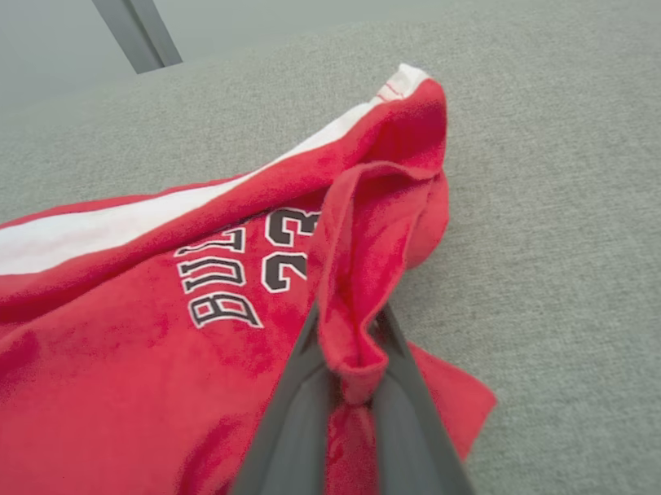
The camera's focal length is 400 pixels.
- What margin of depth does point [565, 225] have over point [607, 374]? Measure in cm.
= 3.4
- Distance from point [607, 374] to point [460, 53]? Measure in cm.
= 19.8
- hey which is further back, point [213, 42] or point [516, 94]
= point [213, 42]
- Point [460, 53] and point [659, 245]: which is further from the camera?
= point [460, 53]
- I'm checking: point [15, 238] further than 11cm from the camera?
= yes
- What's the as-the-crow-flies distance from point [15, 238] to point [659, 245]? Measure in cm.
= 25.1
